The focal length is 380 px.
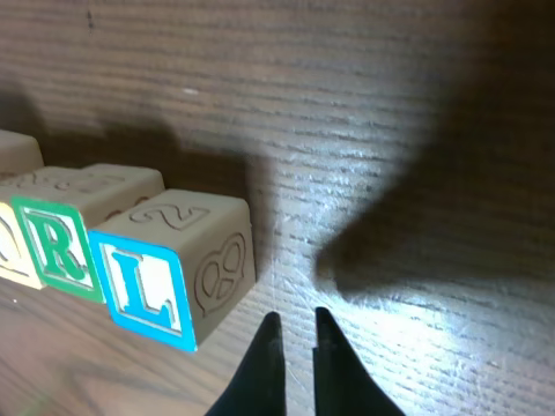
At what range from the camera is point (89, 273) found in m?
0.102

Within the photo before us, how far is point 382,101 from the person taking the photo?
80mm

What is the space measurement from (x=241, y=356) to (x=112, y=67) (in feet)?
0.341

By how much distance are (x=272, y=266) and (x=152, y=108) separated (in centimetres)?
5.8

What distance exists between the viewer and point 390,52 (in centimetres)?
7.6

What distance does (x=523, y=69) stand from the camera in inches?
2.61

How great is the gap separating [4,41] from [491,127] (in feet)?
0.495

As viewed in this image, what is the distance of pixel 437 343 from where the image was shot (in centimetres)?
9.6

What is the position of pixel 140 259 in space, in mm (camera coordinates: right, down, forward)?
(-32, 12, 90)

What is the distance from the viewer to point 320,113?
0.285 feet

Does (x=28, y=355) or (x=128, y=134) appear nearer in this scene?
(x=128, y=134)

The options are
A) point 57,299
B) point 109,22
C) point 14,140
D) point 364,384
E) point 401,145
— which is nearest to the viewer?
point 364,384

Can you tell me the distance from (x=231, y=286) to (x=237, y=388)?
0.044 meters

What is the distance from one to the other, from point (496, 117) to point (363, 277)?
0.050 m

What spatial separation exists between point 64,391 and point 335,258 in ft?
0.692

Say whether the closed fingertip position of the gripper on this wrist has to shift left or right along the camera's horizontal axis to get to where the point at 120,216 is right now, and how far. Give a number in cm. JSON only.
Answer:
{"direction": "left", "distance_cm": 4.4}

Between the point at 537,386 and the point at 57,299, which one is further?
the point at 57,299

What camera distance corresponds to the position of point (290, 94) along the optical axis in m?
0.089

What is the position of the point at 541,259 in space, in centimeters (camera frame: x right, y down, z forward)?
(5.6, 1.1, 7.7)

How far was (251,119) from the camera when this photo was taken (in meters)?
0.096

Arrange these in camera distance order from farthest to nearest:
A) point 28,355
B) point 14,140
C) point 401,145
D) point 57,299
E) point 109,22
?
point 28,355 > point 57,299 > point 14,140 > point 109,22 > point 401,145

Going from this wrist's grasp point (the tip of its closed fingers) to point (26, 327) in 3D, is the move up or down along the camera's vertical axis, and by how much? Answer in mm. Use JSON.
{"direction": "down", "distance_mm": 33}

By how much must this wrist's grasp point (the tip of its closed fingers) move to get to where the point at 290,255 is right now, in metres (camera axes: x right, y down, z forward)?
(0.001, -0.021, 0.012)

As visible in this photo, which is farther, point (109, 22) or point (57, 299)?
point (57, 299)

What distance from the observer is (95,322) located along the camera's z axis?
174 millimetres

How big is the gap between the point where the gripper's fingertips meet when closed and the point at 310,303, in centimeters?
1.8

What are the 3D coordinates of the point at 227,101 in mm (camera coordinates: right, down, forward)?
(-13, -28, 97)
